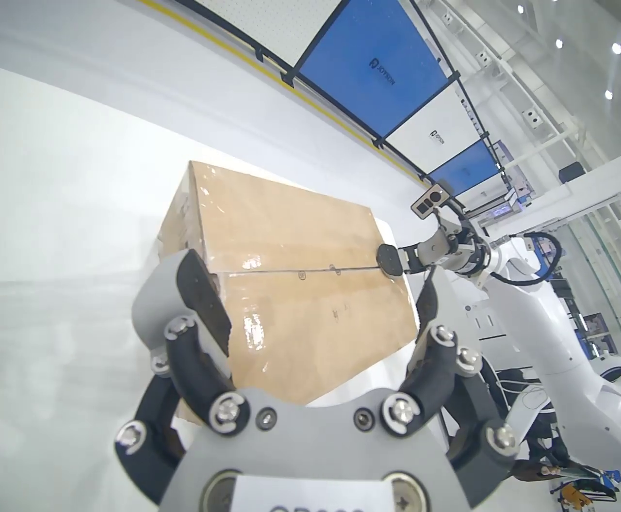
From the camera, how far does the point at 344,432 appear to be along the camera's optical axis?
0.06m

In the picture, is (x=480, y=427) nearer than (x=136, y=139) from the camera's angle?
Yes

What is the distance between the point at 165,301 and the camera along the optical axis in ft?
0.25

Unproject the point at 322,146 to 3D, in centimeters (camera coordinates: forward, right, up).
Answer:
(205.5, 6.8, 97.9)

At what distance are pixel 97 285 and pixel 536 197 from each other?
6885 mm

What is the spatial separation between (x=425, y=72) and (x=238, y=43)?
176.8 centimetres

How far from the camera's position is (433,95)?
2447mm

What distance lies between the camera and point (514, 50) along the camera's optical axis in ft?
12.75

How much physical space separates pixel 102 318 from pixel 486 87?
6175mm

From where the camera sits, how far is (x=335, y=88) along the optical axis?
2.22 meters

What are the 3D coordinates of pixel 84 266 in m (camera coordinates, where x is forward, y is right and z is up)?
(0.255, -0.268, -0.012)

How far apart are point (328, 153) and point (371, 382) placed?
1.99m

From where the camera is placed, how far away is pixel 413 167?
3424mm

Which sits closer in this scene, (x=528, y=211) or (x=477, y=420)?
(x=477, y=420)

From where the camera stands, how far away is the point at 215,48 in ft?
5.20

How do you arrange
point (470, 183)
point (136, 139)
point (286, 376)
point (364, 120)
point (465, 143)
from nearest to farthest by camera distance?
point (286, 376), point (136, 139), point (364, 120), point (465, 143), point (470, 183)

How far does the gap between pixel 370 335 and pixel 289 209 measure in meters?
0.18

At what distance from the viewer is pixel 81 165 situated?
28.9 cm

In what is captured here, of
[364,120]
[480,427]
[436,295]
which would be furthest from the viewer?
[364,120]

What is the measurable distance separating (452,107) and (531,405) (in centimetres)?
299.6

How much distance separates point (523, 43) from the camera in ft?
12.33

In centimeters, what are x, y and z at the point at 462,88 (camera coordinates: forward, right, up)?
(238.7, 159.6, 183.1)

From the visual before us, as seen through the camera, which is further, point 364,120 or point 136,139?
point 364,120
